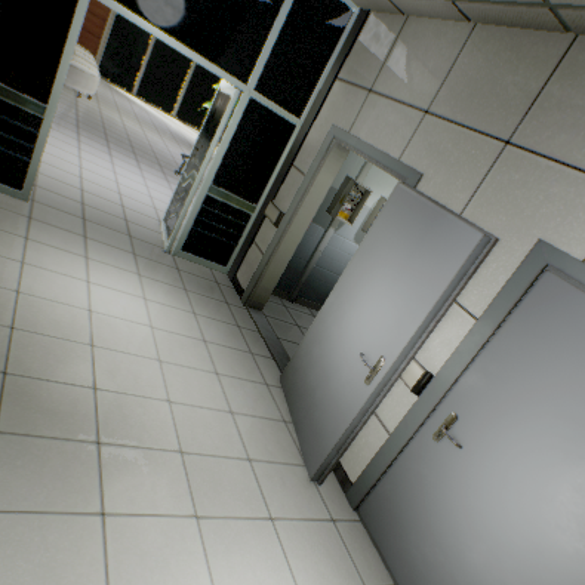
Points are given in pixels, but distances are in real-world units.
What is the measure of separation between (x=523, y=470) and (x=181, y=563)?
1.84 m

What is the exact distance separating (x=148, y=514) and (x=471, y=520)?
1781mm

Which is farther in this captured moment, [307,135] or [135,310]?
[307,135]

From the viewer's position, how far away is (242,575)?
2.33 m

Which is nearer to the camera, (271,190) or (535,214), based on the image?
(535,214)

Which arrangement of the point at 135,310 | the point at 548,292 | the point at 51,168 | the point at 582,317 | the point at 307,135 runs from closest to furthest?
the point at 582,317 → the point at 548,292 → the point at 135,310 → the point at 307,135 → the point at 51,168

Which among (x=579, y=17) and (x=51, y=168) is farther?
(x=51, y=168)

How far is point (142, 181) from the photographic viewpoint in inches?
325

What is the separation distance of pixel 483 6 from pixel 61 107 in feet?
28.6

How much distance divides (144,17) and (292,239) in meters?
2.42

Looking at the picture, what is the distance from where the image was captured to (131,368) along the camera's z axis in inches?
138

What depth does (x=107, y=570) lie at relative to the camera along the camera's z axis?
6.68ft

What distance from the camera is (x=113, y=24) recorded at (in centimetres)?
1622

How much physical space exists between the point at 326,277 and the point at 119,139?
19.0ft

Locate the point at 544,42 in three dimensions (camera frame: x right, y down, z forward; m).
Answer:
(1.65, -1.60, 3.23)

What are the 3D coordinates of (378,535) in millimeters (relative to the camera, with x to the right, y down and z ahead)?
(583, 1649, 2982)

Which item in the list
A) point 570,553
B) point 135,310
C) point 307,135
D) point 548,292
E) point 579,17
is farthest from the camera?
point 307,135

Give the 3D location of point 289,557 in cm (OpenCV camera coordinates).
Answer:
(-2, 155, 258)

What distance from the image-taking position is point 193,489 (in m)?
2.71

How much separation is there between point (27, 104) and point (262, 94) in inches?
89.6

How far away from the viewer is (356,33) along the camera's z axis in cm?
534

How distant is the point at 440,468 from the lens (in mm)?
2764

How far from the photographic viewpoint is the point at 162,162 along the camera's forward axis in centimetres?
1036
